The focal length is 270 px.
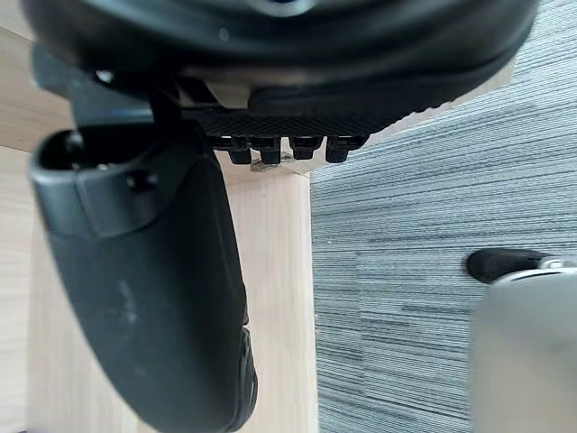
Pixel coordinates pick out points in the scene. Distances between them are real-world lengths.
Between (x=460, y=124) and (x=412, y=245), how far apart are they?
26.0cm

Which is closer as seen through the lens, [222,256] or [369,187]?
[222,256]

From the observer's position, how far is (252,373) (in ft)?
0.294

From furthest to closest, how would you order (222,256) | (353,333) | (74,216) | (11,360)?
(353,333) > (11,360) > (222,256) > (74,216)

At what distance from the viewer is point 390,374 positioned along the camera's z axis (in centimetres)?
57.6

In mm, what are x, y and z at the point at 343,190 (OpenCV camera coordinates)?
(126, -71, 670)

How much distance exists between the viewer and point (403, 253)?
1.907 ft

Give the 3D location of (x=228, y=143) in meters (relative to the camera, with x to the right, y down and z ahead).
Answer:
(-0.029, -0.034, 0.124)

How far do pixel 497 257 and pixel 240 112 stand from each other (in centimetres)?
56.8

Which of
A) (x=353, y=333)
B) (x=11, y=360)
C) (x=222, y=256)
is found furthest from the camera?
(x=353, y=333)

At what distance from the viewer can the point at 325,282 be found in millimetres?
677

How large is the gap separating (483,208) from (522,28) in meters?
0.546

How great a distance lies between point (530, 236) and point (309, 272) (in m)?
0.439

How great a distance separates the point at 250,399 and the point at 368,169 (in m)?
0.610

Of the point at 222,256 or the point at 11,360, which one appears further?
the point at 11,360

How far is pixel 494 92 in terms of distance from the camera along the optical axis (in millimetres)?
515

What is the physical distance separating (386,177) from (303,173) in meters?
0.200

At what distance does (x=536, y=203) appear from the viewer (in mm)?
467

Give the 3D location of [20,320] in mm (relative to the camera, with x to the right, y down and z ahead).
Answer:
(-448, 166, 441)

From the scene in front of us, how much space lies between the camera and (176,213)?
0.174 ft

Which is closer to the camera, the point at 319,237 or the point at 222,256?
the point at 222,256

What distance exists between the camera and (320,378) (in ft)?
2.173

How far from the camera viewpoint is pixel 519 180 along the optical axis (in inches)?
19.03
